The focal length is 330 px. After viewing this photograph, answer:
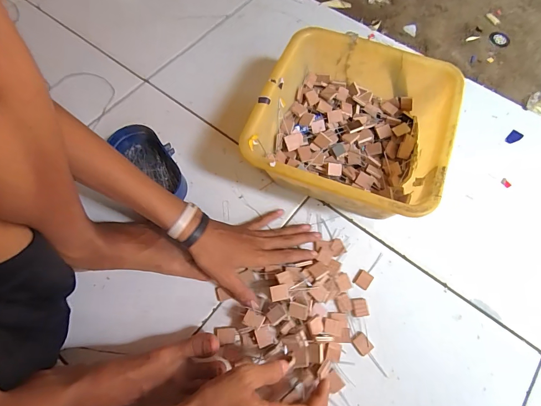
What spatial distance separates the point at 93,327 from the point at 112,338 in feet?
0.107

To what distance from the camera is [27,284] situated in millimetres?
356

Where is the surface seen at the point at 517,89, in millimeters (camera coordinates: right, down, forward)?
(572, -262, 705)

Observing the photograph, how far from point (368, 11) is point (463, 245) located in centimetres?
72.6

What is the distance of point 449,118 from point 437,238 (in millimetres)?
185

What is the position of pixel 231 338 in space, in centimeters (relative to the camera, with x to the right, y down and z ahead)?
(-5.1, 18.6, 45.4)

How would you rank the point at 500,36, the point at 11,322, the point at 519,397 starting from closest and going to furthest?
the point at 11,322, the point at 519,397, the point at 500,36

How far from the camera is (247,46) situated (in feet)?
2.243

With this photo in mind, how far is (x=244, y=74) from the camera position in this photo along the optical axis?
0.662m

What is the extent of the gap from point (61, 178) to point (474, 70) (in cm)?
84.8

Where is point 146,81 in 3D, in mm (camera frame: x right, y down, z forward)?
(-237, -233, 654)

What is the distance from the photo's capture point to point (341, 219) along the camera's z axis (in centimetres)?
51.3

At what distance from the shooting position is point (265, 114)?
460 millimetres

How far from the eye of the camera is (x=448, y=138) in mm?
418

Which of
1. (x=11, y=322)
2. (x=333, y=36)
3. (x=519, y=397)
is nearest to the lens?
(x=11, y=322)

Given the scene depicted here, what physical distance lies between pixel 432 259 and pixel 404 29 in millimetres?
631

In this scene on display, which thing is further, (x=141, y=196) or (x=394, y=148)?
(x=394, y=148)

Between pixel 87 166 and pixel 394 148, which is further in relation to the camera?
pixel 394 148

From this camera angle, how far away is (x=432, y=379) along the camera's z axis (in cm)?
41.6

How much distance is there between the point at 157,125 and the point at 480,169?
22.49 inches

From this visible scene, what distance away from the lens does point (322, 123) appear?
53.3 centimetres

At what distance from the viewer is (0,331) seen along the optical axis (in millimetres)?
338

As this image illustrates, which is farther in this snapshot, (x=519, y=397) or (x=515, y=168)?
(x=515, y=168)
